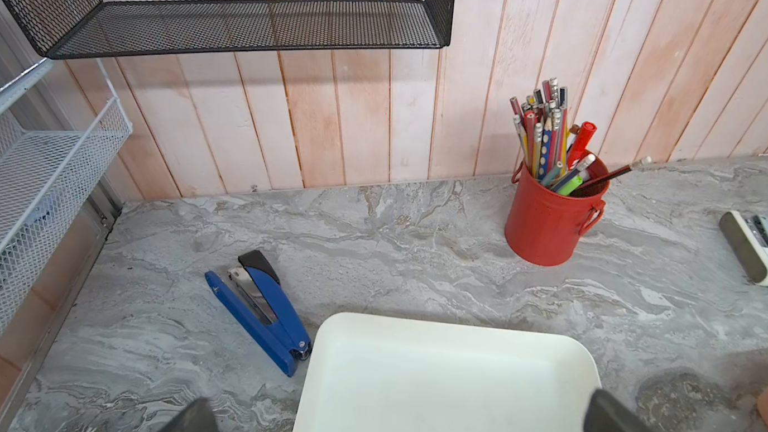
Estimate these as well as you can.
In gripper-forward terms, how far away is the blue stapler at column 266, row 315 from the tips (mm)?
Looks like 238 mm.
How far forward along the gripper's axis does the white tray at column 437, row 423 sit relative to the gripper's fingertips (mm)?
Around 157 mm to go.
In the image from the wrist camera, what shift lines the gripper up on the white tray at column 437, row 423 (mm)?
Adjust 34 mm right and 243 mm down.
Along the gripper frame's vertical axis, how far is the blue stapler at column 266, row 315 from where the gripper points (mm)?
Move 195 mm down.
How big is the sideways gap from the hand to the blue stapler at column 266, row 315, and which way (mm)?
141 mm left.
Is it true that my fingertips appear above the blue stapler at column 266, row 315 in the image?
No.
